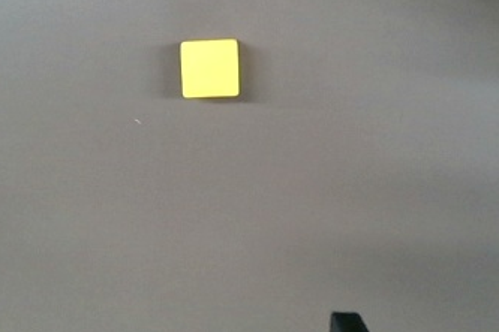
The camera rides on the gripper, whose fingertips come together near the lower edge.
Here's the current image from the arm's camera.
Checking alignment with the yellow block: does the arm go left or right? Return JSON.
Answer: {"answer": "right"}
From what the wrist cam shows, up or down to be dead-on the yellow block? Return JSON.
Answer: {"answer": "up"}
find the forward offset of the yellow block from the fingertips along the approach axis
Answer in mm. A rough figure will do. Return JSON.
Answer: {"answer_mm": 352}
